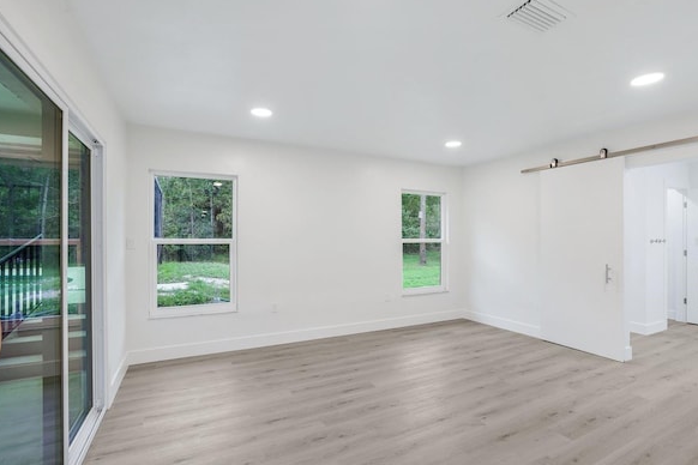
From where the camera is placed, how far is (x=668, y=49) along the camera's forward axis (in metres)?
2.35

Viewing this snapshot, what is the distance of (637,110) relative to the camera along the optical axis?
346 cm

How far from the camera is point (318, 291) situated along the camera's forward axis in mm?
4877

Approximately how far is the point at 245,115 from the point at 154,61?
1123 mm

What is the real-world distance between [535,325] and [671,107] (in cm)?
289

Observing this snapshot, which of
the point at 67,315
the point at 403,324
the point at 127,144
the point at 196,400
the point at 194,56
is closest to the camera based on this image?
the point at 67,315

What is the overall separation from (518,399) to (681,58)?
8.97ft

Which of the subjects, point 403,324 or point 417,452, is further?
point 403,324

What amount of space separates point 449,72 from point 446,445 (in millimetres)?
2579

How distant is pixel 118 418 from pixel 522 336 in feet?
15.2

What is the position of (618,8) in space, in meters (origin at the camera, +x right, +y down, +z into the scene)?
(1.43, -1.18, 1.95)

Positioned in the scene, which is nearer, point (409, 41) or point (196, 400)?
point (409, 41)

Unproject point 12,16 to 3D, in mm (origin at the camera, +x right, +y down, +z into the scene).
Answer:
(-1211, -779, 1372)

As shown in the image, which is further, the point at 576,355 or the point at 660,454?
the point at 576,355

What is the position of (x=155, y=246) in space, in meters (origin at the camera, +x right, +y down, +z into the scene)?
(-2.12, 0.16, 4.07)

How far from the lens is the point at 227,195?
14.6ft

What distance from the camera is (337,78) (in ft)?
9.30

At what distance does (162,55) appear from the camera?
2.51m

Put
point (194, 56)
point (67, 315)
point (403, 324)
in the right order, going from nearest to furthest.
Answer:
point (67, 315) → point (194, 56) → point (403, 324)

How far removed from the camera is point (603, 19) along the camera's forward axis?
6.71ft

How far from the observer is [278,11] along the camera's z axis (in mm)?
2024

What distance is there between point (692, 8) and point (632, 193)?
3.43 m

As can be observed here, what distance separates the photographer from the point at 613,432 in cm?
244
